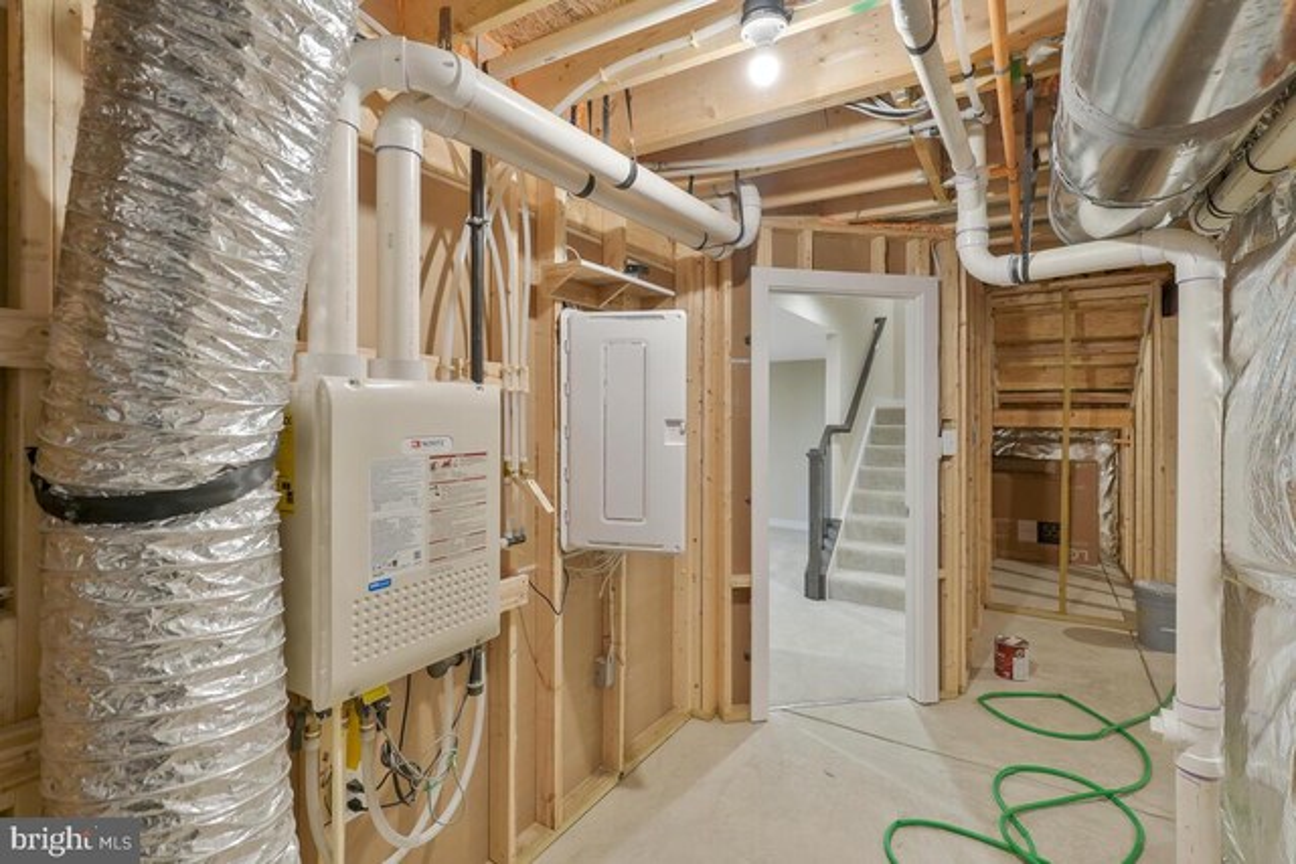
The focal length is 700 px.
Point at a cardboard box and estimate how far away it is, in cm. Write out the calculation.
Pixel: (1043, 510)
Endpoints: (995, 478), (1100, 549)
Span in pixels = √((1100 − 995)² + (549 − 478)²) = 127 px
Actual span ≈ 90.3 cm
Depth = focal length × actual span ÷ span in pixels = 700 × 90.3 ÷ 127 = 497.7 cm
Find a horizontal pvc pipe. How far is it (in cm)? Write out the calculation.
Pixel: (578, 181)
Endpoints: (391, 104), (752, 241)
Span in pixels = √((752 − 391)² + (241 − 104)²) = 386 px
Actual span ≈ 110.0 cm
Depth = focal length × actual span ÷ span in pixels = 700 × 110.0 ÷ 386 = 199.5 cm
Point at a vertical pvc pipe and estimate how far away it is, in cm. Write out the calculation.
Pixel: (399, 249)
Endpoints: (399, 116), (399, 377)
Span in pixels = 377 − 116 = 261 px
Actual span ≈ 52.7 cm
Depth = focal length × actual span ÷ span in pixels = 700 × 52.7 ÷ 261 = 141.3 cm
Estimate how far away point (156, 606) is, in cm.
101.9
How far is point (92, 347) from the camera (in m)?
1.02
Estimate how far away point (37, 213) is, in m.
1.18
